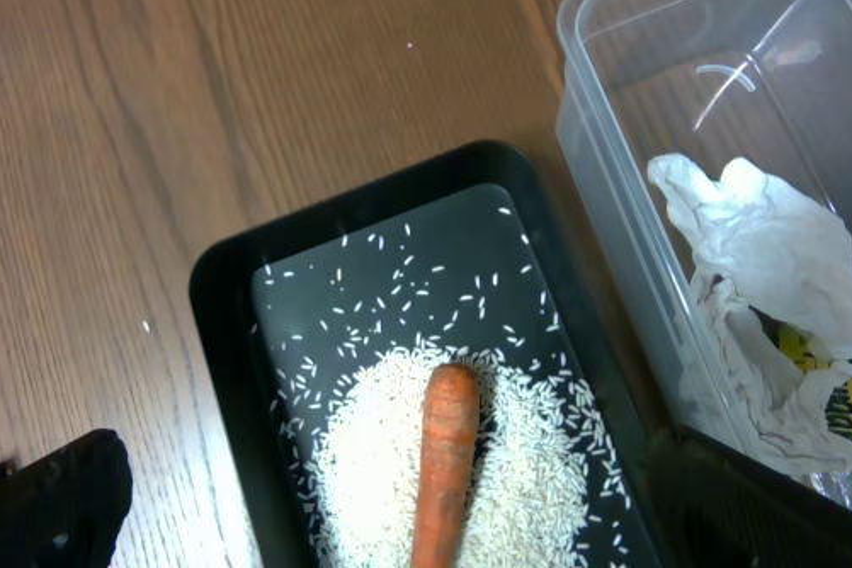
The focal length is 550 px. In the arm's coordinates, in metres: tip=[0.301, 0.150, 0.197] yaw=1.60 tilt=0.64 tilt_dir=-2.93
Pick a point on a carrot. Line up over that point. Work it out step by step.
Carrot: pixel (446, 441)
Going straight down, the gripper lands at: (427, 394)
Gap right in the picture ~ 0.008 m
Gap up in the picture ~ -0.021 m
Picture right, in the arm's axes = (cos(yaw), sin(yaw)) = (cos(1.60), sin(1.60)) = (-0.029, 1.000)
Picture up, in the arm's axes = (-sin(yaw), cos(yaw)) = (-1.000, -0.029)
Move = gap right * picture right + gap up * picture up = 0.008 * (-0.029, 1.000) + (-0.021) * (-1.000, -0.029) = (0.021, 0.009) m
Target = tip + move = (0.301, 0.150) + (0.021, 0.009) = (0.322, 0.159) m
Distance to move = sqrt(0.021**2 + 0.009**2) = 0.023 m
Lined up to begin with (within 0.02 m)? 0.023 >= 0.02, so no
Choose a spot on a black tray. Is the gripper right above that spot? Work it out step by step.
Black tray: pixel (218, 298)
Going straight down, the gripper lands at: (427, 394)
Gap right in the picture ~ -0.115 m
Gap up in the picture ~ 0.048 m
Picture right, in the arm's axes = (cos(yaw), sin(yaw)) = (cos(1.60), sin(1.60)) = (-0.029, 1.000)
Picture up, in the arm's axes = (-sin(yaw), cos(yaw)) = (-1.000, -0.029)
Move = gap right * picture right + gap up * picture up = -0.115 * (-0.029, 1.000) + 0.048 * (-1.000, -0.029) = (-0.045, -0.116) m
Target = tip + move = (0.301, 0.150) + (-0.045, -0.116) = (0.256, 0.034) m
Distance to move = sqrt((-0.045)**2 + (-0.116)**2) = 0.124 m
Lined up (within 0.02 m)? 0.124 >= 0.02, so no
